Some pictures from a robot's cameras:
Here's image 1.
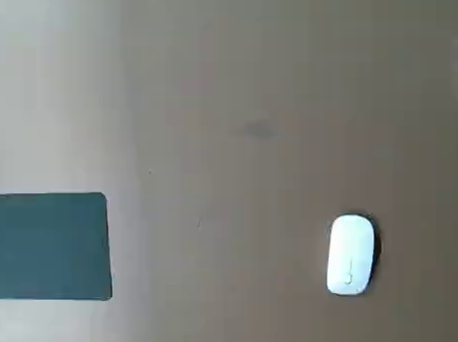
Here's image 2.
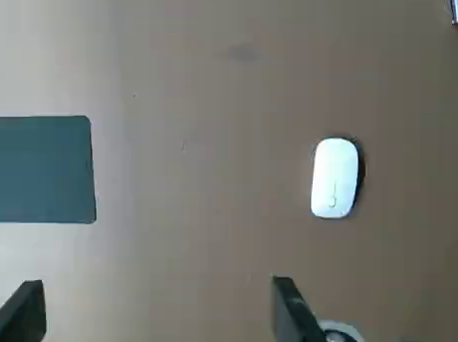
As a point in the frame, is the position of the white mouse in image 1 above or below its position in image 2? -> below
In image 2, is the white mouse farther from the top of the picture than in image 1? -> no
